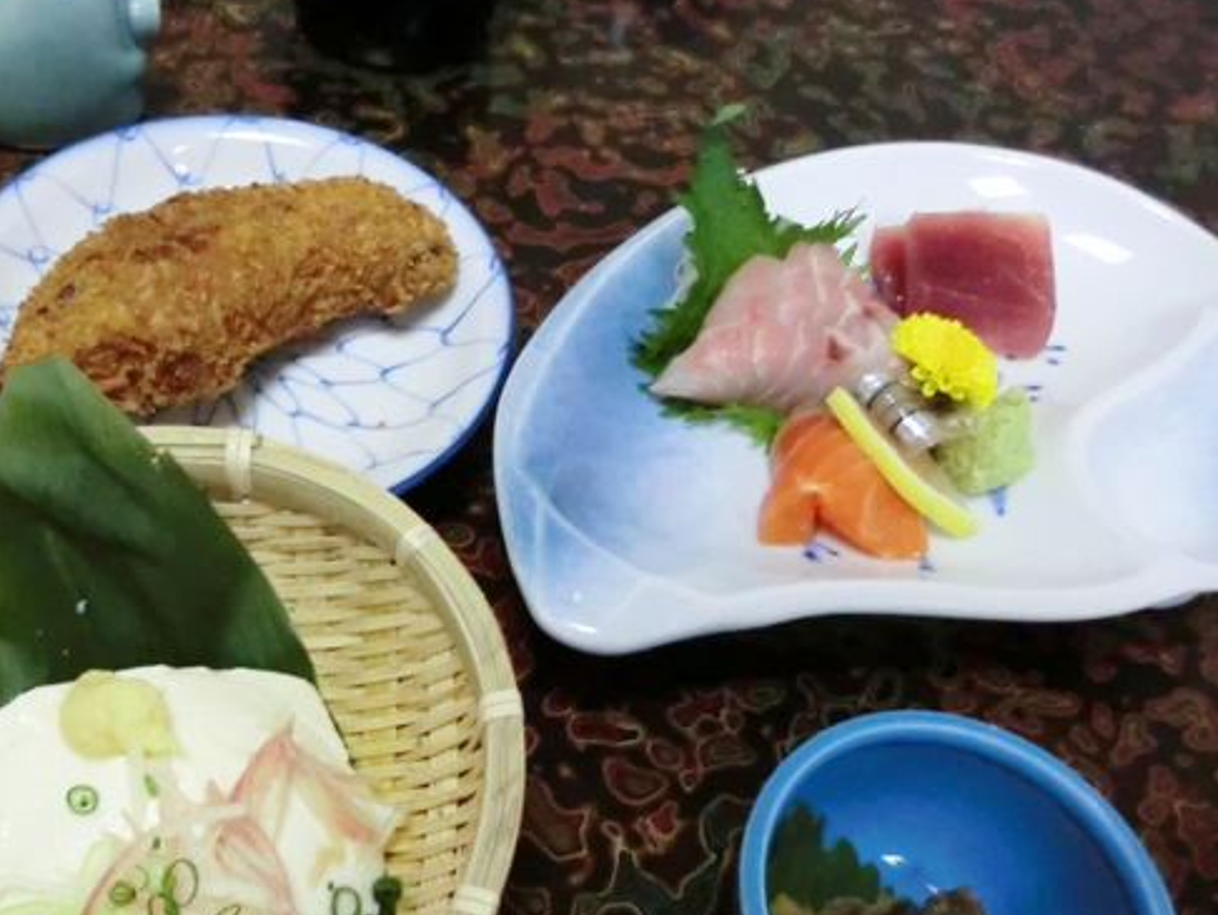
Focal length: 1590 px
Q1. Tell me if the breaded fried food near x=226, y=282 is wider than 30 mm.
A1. Yes.

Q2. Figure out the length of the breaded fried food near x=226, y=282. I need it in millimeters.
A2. About 120 mm.

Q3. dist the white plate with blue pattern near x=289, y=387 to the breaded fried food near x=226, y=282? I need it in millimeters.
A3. About 40 mm.

